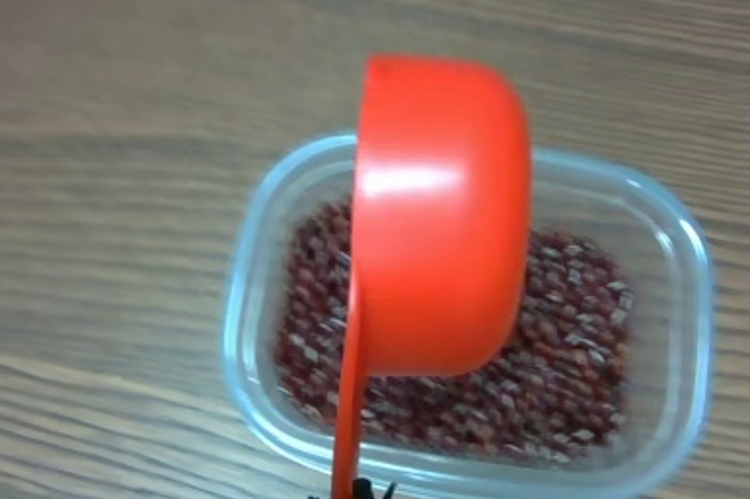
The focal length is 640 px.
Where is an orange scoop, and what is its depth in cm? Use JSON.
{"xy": [441, 172], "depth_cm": 9.9}
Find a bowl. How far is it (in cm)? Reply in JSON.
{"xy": [597, 197], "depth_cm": 22.3}
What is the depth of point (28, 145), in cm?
30.6
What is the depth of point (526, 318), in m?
0.253
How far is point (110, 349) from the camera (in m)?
0.283
